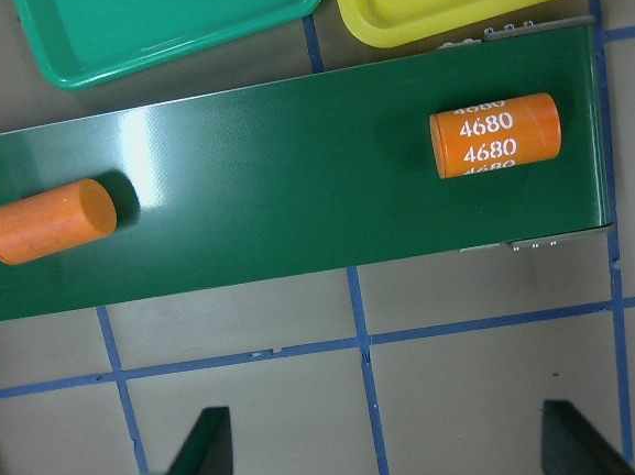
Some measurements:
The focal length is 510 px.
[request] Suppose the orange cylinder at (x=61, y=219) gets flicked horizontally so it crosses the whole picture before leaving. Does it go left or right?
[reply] Right
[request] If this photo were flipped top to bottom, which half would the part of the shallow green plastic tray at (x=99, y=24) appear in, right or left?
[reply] Left
